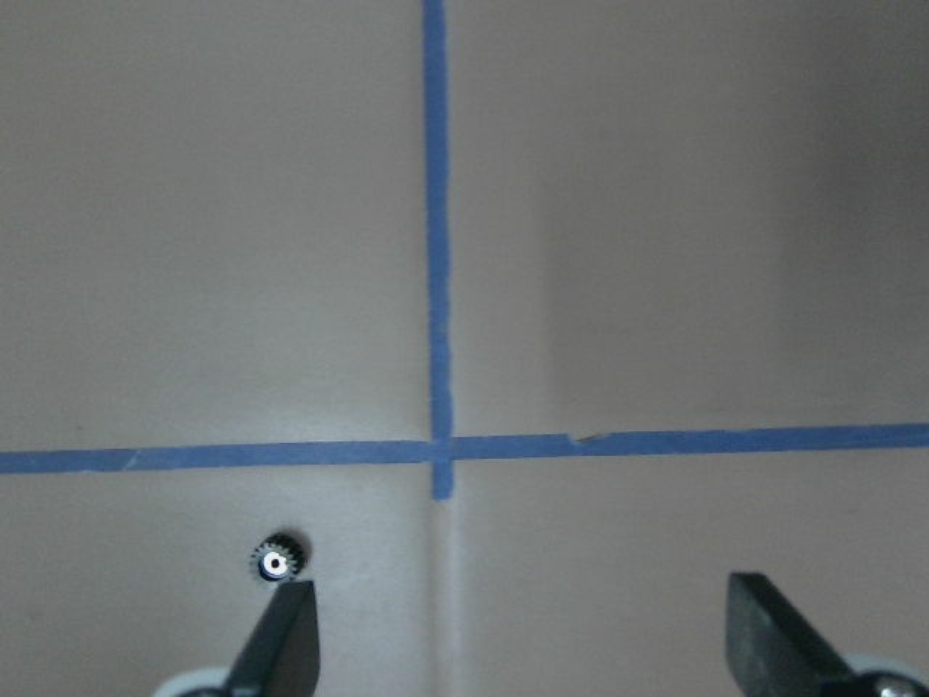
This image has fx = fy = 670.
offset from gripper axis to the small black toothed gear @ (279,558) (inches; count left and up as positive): [3.8, -1.9]
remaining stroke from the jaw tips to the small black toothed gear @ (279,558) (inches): 5.3
